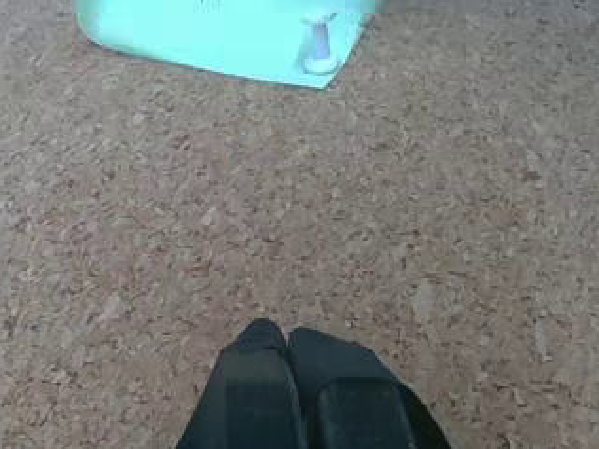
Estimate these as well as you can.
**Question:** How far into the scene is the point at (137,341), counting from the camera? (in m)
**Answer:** 0.114

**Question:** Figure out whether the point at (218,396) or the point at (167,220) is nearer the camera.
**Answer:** point at (218,396)

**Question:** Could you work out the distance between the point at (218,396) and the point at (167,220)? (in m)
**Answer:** 0.059

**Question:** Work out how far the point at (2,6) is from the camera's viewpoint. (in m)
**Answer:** 0.201

